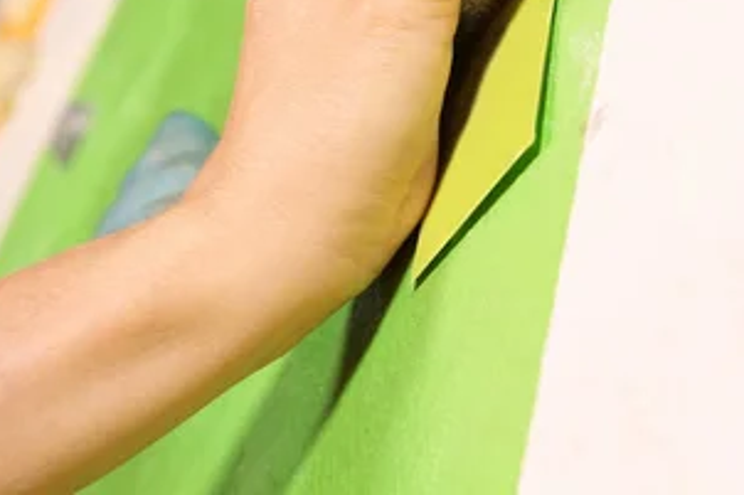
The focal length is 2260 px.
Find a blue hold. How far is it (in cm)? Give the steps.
Position in the image: (161, 171)
Edge pixels: (99, 235), (203, 121)
Size in pixels = √((203 - 99)² + (235 - 121)²) = 154 px
True size ≈ 5.5 cm
Depth = focal length × true size / size in pixels = 2260 × 5.5 / 154 = 80.7 cm
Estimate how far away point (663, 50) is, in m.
0.547
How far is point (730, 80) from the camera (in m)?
0.525
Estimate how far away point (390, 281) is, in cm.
63.0
